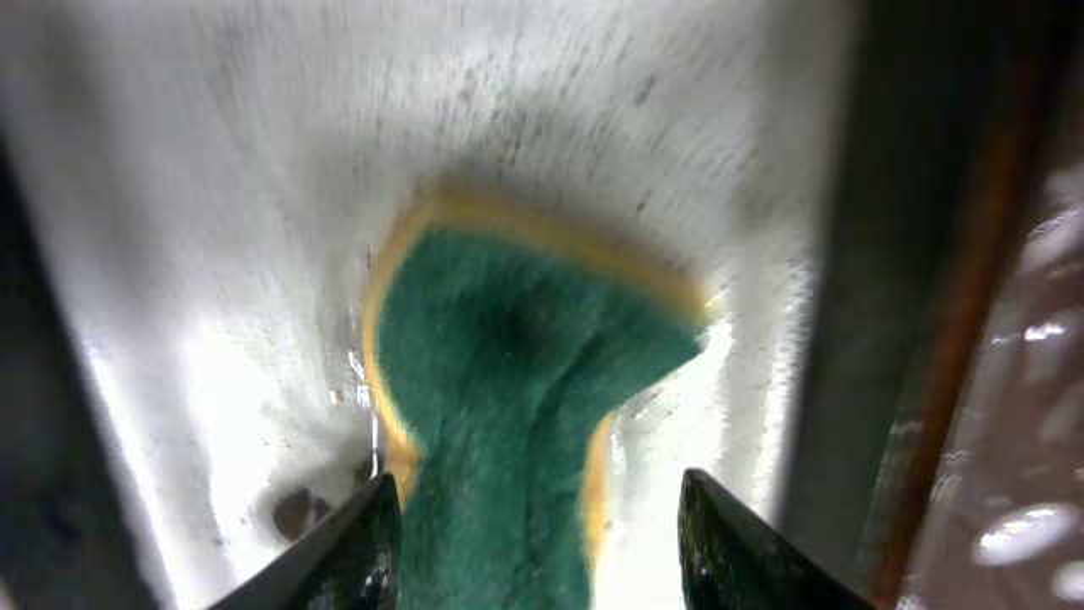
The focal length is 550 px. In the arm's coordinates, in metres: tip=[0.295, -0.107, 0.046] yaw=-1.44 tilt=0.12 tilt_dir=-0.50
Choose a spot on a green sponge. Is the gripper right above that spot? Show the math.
Green sponge: pixel (529, 324)
Spot straight below the gripper: (531, 407)
Gap right in the picture ≈ -0.001 m
Gap up in the picture ≈ 0.017 m
Picture right, in the arm's axes = (cos(yaw), sin(yaw)) = (cos(-1.44), sin(-1.44)) = (0.130, -0.991)
Picture up, in the arm's axes = (-sin(yaw), cos(yaw)) = (0.991, 0.130)
Move = gap right * picture right + gap up * picture up = -0.001 * (0.130, -0.991) + 0.017 * (0.991, 0.130) = (0.017, 0.003) m
Goal = tip + move = (0.295, -0.107) + (0.017, 0.003) = (0.312, -0.104) m
Length of the move = sqrt(0.017^2 + 0.003^2) = 0.017 m
Lined up (within 0.02 m)? 0.017 < 0.02, so yes
